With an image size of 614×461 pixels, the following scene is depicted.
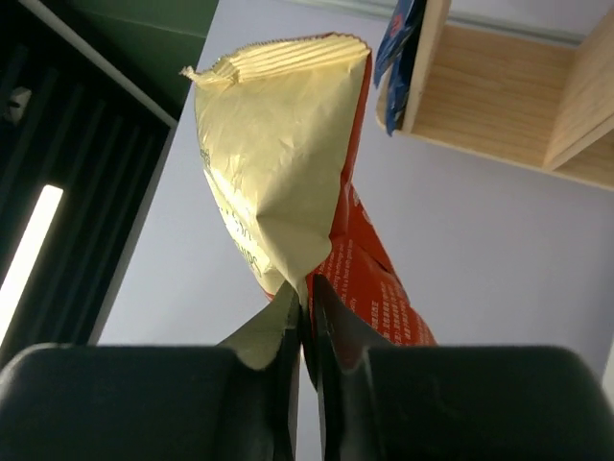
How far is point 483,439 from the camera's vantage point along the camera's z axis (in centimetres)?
2.9

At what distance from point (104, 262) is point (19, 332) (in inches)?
22.08

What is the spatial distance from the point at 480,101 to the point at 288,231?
56.7 centimetres

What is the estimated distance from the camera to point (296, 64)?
119mm

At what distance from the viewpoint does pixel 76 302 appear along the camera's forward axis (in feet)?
7.18

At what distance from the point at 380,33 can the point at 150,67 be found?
4.357 ft

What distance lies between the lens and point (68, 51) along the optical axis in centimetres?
164.0

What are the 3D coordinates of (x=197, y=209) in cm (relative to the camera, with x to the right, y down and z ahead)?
(-24.8, -5.4, 82.0)

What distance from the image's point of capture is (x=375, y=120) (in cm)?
76.5

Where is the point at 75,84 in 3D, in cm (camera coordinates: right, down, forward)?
(-114.5, -73.2, 180.6)

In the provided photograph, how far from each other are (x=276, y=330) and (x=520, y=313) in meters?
0.71

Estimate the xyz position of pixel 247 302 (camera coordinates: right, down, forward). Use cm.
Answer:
(-12.9, 13.8, 77.1)

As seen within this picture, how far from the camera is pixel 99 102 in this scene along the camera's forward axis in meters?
1.95

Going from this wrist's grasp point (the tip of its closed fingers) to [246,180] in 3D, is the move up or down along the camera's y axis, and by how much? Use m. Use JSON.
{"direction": "up", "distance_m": 0.037}

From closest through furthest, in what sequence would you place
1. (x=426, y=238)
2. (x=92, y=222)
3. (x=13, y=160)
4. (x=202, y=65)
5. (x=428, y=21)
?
(x=428, y=21) < (x=426, y=238) < (x=202, y=65) < (x=13, y=160) < (x=92, y=222)

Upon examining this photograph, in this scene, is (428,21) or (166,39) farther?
(166,39)

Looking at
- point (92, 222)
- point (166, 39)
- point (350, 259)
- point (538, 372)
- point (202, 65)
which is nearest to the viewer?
point (538, 372)

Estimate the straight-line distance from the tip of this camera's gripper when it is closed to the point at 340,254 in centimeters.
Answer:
1.8

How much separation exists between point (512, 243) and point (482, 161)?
6.48 inches

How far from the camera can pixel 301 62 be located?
0.389 ft

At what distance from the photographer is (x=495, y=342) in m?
0.68

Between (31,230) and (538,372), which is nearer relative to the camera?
(538,372)

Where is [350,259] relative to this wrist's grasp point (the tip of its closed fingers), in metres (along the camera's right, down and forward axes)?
(0.018, -0.009, 0.006)

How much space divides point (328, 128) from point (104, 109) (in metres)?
2.29

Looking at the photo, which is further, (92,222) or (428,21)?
(92,222)

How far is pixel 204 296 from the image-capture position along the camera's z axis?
0.79m

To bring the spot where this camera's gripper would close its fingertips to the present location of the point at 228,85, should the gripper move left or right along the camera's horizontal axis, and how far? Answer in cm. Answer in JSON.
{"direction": "left", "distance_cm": 2.7}
